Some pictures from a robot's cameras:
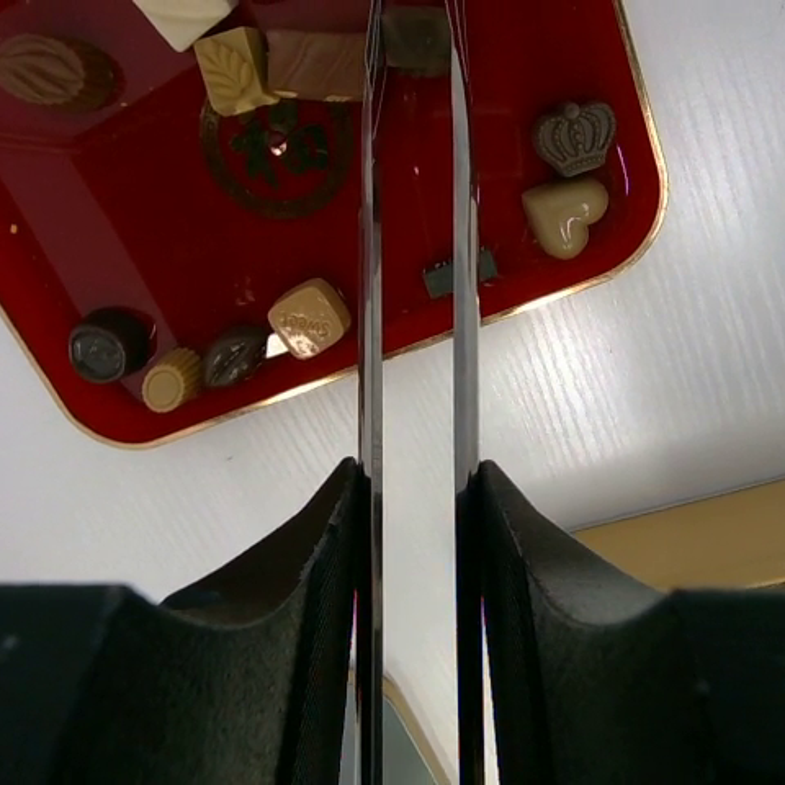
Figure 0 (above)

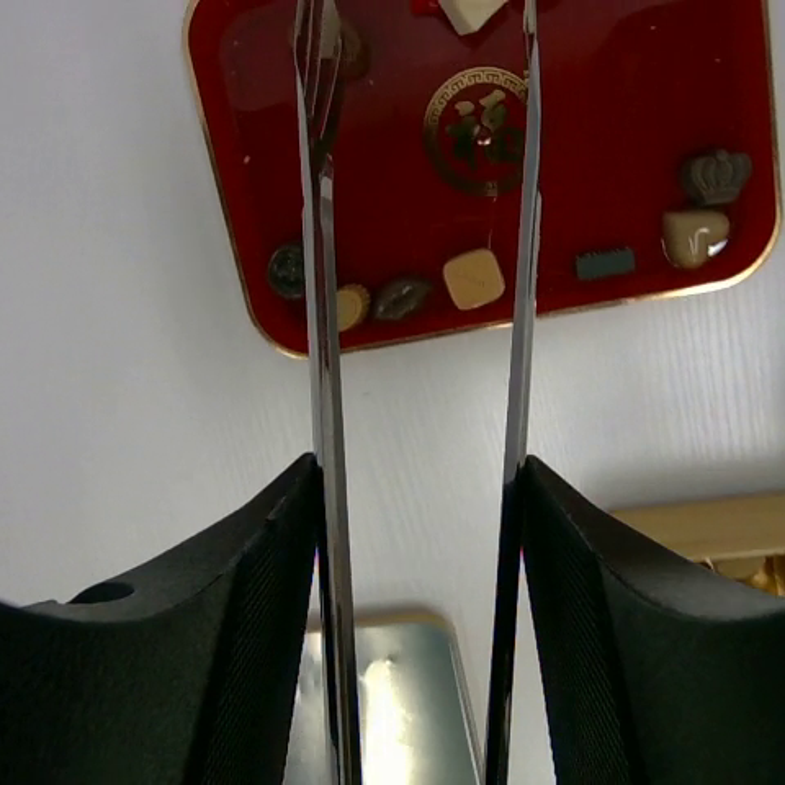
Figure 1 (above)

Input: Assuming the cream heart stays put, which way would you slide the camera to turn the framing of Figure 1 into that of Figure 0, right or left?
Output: right
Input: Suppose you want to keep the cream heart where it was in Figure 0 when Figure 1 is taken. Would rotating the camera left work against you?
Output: yes
